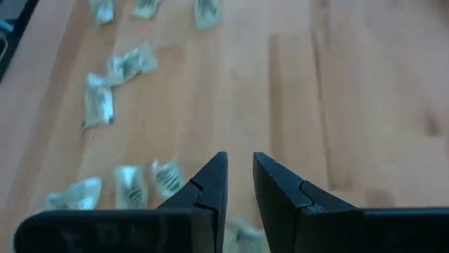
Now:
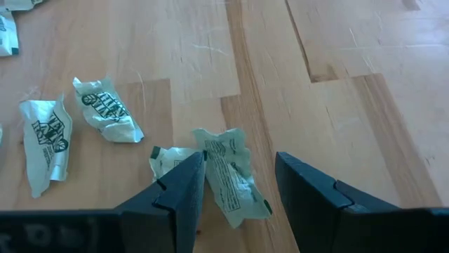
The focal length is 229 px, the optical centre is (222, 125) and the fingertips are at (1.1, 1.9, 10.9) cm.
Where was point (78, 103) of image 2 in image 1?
[154, 180]
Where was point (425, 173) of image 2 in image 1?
out of view
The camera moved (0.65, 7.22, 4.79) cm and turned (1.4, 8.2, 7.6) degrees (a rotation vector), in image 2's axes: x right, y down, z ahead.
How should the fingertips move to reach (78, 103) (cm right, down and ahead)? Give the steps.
In image 1: (154, 180)
Lens distortion: small
Without the rotation = (154, 180) rotated by (-1.4, -8.2, -7.6) degrees = (125, 200)
Disparity in y = 200 − 103 = 97 px
Pixels from centre = 200 − 125 = 75 px
Depth = (focal length × move down − pixels from centre × move ahead) ÷ disparity = (229 × 7.22 − 75 × 4.79) ÷ 97 = (1653.38 − 359.25) ÷ 97 = 1294.13 ÷ 97 = 13.3 cm
Right of the camera = (x − centre x) × depth ÷ focal length = (78 − 222) × 13.3 ÷ 229 = -8.4 cm
Down from the camera = (y − centre y) × depth ÷ focal length = (103 − 125) × 13.3 ÷ 229 = -1.3 cm
Offset = (right, down, depth) − fingertips = (-8.4, -1.3, 13.3) − (1.1, 1.9, 10.9) = (-9.5, -3.2, 2.4) cm
Between the fingers? no
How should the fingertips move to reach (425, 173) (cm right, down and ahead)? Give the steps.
In image 1: out of view, so can't triangulate
Depth ≈ 11.5 cm
Right of the camera = (x − centre x) × depth ÷ focal length = (425 − 222) × 11.5 ÷ 229 = 10.2 cm
Down from the camera = (y − centre y) × depth ÷ focal length = (173 − 125) × 11.5 ÷ 229 = 2.4 cm
Offset = (right, down, depth) − fingertips = (10.2, 2.4, 11.5) − (1.1, 1.9, 10.9) = (9.1, 0.5, 0.6) cm
Between the fingers? no
